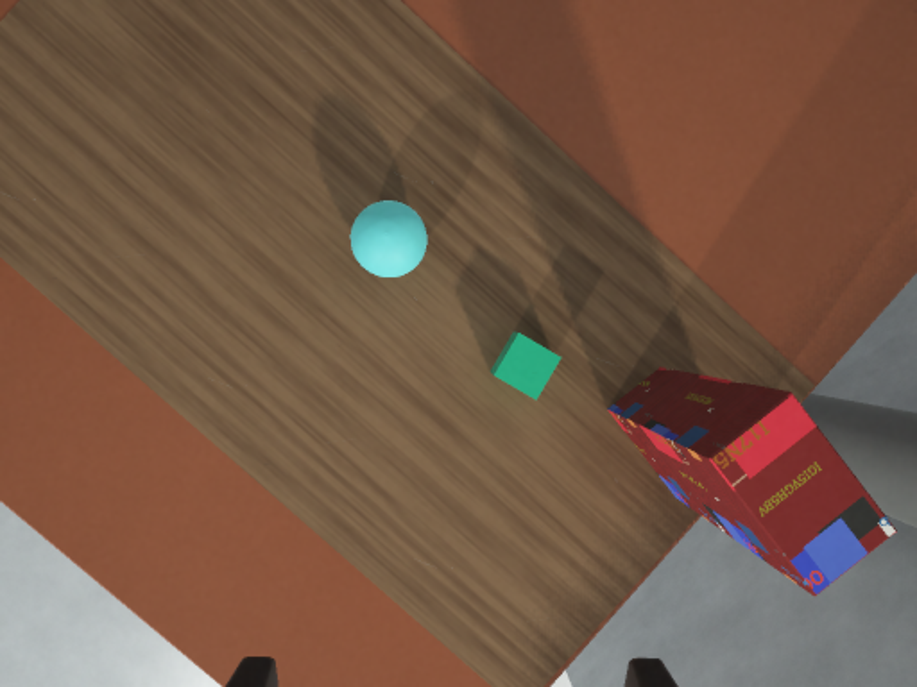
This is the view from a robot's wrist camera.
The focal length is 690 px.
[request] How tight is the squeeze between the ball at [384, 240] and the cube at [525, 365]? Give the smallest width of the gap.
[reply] 64 millimeters
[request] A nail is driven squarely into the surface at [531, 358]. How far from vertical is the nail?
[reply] 0°
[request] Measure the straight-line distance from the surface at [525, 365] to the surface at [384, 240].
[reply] 97 millimeters
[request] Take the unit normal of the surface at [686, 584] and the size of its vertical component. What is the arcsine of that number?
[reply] 0°
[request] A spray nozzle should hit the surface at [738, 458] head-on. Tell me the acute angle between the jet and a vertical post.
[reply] 0°
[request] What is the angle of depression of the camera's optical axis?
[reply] 87°
